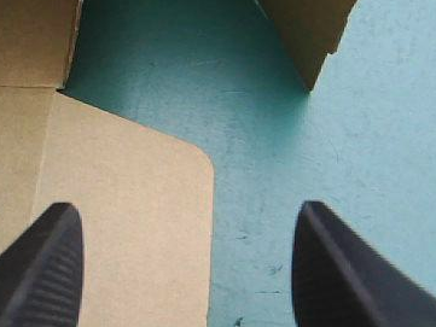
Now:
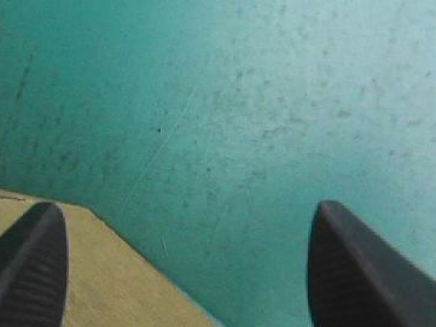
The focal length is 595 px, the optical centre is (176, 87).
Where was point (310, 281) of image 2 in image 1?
on the gripper
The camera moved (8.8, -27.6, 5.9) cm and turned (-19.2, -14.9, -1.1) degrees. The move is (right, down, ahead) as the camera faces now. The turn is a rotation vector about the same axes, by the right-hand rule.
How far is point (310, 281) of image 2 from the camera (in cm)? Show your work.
Match in image 1: it moves with the camera, so can't triangulate
Depth by eye ≈ 11.8 cm
